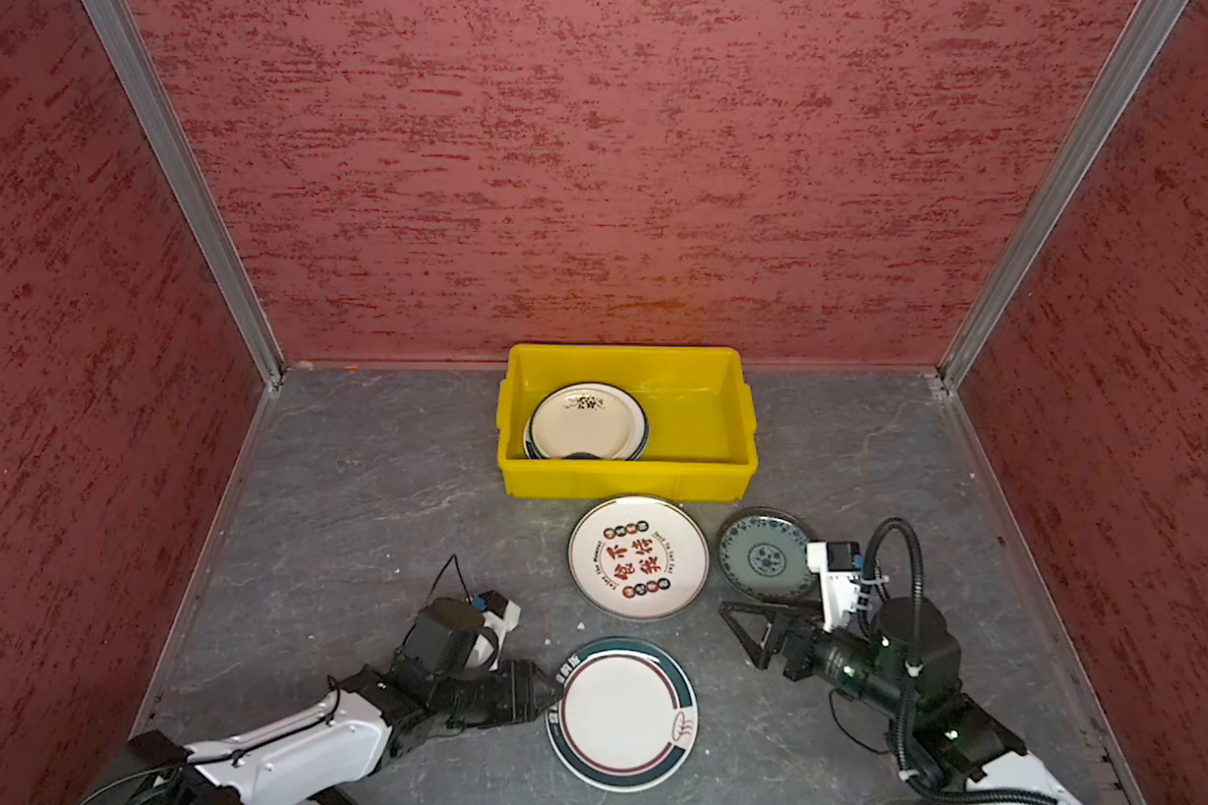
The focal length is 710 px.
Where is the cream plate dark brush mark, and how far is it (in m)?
(572, 420), 1.112 m
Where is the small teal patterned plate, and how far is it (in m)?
(762, 554), 1.010 m
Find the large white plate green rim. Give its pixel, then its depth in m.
(627, 718), 0.856 m
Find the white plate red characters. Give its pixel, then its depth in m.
(640, 557), 1.004 m
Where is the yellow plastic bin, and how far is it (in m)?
(702, 419), 1.150 m
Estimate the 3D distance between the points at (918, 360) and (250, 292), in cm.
115.8
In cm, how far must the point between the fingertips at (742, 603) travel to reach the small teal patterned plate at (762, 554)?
21.6
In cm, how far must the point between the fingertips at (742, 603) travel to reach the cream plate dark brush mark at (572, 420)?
42.1
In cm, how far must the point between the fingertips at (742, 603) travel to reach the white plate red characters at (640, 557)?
22.1
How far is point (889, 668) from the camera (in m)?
0.65
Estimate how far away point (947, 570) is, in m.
1.00
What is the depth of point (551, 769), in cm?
82.3
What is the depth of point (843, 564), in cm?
73.0
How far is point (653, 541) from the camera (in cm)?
102.2
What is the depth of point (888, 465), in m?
1.13
